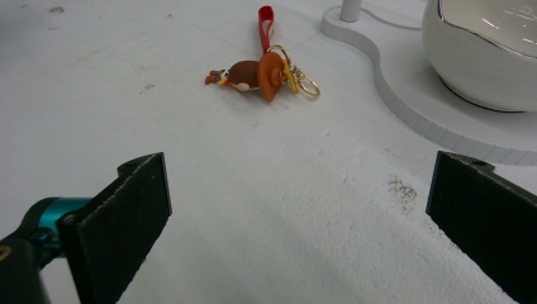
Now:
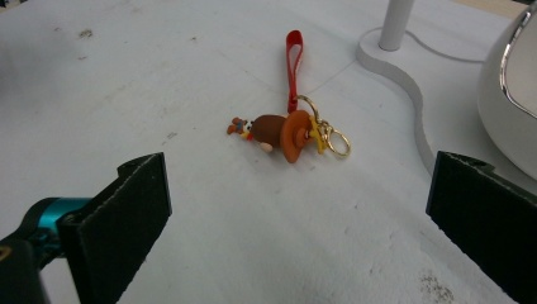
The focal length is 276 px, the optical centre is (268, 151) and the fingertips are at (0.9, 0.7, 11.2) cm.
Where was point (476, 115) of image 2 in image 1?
[427, 64]
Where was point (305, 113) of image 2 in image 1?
[278, 56]
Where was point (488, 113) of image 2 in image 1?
[434, 50]
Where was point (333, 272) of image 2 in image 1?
[311, 183]
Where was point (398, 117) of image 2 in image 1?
[360, 70]
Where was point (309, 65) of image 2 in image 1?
[279, 35]
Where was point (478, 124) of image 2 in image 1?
[427, 71]
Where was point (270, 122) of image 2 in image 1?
[246, 66]
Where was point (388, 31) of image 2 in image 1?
[347, 6]
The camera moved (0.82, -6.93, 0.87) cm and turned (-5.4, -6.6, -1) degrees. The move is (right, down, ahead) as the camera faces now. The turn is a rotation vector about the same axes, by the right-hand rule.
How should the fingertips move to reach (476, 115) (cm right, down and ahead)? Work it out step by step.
In image 1: (427, 64)
Lens distortion: small
With the camera's turn undone = (427, 64) rotated by (5.4, 6.6, 1) degrees = (482, 29)
Parallax in y = 29 - 115 = -86 px
Pixels from centre = 29 - 151 = -122 px
Depth = (focal length * move down - pixels from centre * move ahead) / parallax = (276 * (-6.93) - (-122) * 0.87) / (-86) = (-1912.68 - (-106.14)) / (-86) = -1806.54 / (-86) = 21.0 cm
Right of the camera ≈ 16.1 cm
Down from the camera ≈ -2.7 cm
Offset = (right, down, depth) - fingertips = (16.1, -2.7, 21.0) - (0.9, 0.7, 11.2) = (15.2, -3.4, 9.8) cm
Would the fingertips close on that exact spot? no
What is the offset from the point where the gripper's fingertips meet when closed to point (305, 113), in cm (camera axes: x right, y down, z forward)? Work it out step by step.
In image 1: (278, 56)
Lens distortion: small
With the camera's turn undone = (278, 56) rotated by (5.4, 6.6, 1) degrees = (313, 25)
Parallax in y = 25 - 113 = -88 px
Pixels from centre = 25 - 151 = -126 px
Depth = (focal length * move down - pixels from centre * move ahead) / parallax = (276 * (-6.93) - (-126) * 0.87) / (-88) = (-1912.68 - (-109.62)) / (-88) = -1803.06 / (-88) = 20.5 cm
Right of the camera = (x - centre x) * depth / focal length = (305 - 268) * 20.5 / 276 = 2.7 cm
Down from the camera = (y - centre y) * depth / focal length = (113 - 151) * 20.5 / 276 = -2.8 cm
Offset = (right, down, depth) - fingertips = (2.7, -2.8, 20.5) - (0.9, 0.7, 11.2) = (1.8, -3.5, 9.3) cm
Would the fingertips close on that exact spot? no
